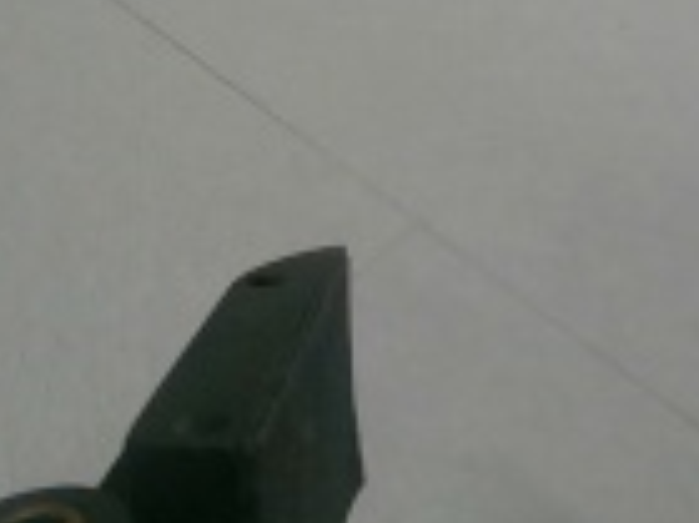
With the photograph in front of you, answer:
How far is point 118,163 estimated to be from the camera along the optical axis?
192mm

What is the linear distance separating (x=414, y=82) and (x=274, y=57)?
2.7cm

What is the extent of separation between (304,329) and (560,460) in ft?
0.246

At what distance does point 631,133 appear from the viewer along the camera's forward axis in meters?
0.187

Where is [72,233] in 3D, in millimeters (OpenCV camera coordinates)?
(-43, -4, 183)

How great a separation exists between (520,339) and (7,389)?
0.075 meters

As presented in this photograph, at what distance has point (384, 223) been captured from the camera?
0.180 metres

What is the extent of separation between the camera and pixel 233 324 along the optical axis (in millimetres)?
90

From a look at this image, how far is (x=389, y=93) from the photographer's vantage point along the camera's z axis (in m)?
0.197

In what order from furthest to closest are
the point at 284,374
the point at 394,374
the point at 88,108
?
the point at 88,108 → the point at 394,374 → the point at 284,374

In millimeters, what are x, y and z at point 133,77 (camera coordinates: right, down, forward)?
(-38, -33, 204)

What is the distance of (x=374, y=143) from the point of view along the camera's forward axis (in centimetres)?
19.0

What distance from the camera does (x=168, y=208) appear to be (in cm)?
18.5

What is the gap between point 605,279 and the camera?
16.9 cm

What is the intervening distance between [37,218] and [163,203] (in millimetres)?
20

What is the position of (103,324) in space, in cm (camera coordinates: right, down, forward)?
(-3.6, 1.0, 17.2)

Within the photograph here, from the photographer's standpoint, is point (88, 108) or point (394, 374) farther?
point (88, 108)

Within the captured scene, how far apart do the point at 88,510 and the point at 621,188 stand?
127 millimetres

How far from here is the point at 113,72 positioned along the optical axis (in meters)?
0.205

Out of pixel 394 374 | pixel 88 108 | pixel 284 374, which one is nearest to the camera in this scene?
pixel 284 374
